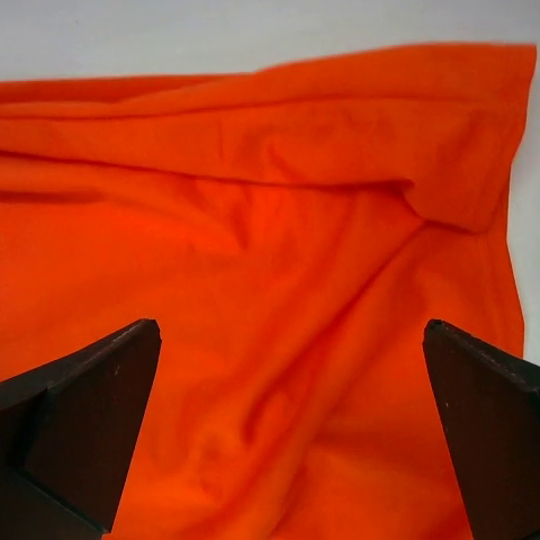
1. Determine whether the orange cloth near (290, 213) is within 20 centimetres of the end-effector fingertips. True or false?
True.
